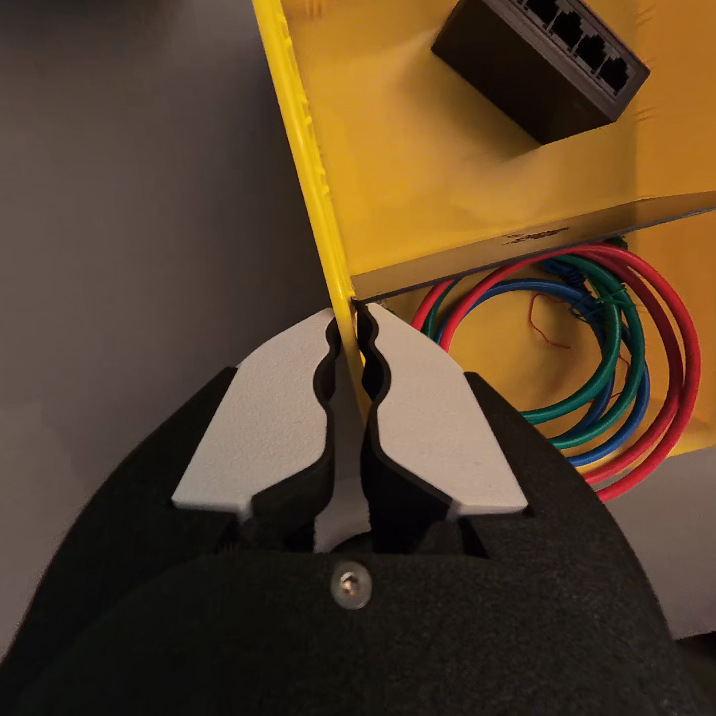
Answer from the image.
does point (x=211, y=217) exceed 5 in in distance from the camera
Yes.
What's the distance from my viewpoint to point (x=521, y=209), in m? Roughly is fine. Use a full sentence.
In this image, the depth of point (x=521, y=209) is roughly 0.21 m.
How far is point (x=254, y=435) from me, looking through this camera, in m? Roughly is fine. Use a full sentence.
Seen from the camera, point (x=254, y=435) lies at a depth of 0.08 m.
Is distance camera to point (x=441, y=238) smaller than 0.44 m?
Yes.
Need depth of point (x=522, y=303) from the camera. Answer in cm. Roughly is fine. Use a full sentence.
Point (x=522, y=303) has a depth from the camera of 22 cm.
